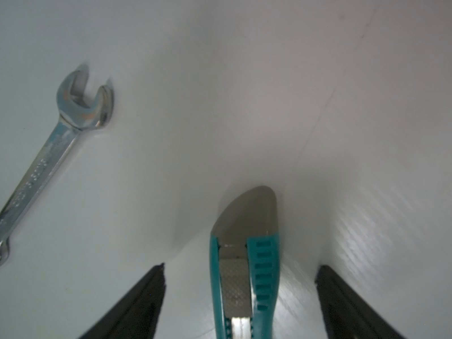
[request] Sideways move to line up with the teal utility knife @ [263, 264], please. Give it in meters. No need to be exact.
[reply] 0.01 right
